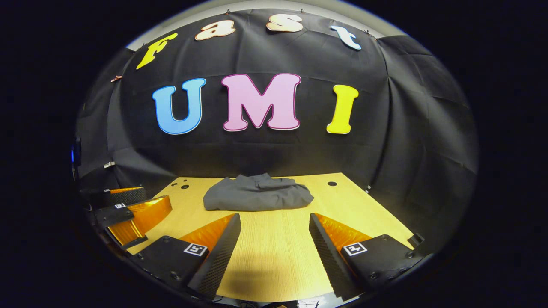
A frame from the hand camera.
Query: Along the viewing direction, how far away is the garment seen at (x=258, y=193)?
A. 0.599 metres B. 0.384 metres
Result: A. 0.599 metres
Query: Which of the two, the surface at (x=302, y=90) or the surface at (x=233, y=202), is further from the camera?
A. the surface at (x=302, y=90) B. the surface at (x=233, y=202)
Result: A. the surface at (x=302, y=90)
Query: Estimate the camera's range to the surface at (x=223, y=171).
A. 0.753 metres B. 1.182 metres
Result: A. 0.753 metres
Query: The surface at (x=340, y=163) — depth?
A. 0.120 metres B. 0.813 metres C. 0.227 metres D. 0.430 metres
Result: B. 0.813 metres
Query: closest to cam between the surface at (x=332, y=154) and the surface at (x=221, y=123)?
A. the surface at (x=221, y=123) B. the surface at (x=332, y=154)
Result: A. the surface at (x=221, y=123)
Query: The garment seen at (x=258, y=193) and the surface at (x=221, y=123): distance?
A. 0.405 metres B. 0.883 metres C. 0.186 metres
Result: A. 0.405 metres
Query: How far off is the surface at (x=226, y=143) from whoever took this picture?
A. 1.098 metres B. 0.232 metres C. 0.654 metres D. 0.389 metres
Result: C. 0.654 metres
